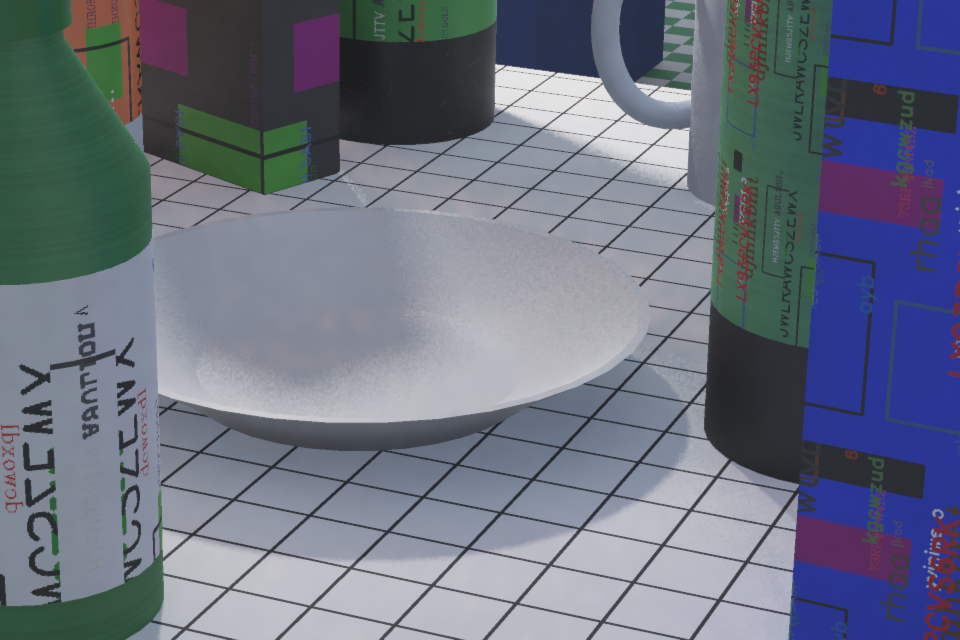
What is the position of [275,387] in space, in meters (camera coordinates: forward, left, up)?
(0.745, 0.059, -0.019)

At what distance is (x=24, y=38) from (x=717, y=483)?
0.237 metres

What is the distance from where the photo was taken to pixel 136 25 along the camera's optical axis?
0.853 metres

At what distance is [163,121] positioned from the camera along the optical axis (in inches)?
37.08

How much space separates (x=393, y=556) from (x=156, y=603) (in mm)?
65

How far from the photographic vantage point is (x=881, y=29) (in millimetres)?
536

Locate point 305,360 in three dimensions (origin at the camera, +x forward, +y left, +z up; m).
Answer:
(0.764, 0.052, -0.012)

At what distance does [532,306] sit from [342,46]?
208mm

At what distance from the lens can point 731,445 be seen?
71.2 cm

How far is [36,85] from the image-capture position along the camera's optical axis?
1.864ft

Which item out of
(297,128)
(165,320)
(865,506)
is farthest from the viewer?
(297,128)

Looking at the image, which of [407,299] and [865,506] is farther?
[407,299]

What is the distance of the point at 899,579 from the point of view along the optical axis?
0.577 m

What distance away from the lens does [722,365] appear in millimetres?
710

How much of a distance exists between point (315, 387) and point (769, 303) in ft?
0.458

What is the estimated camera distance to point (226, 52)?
906 mm

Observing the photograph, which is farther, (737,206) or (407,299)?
(407,299)
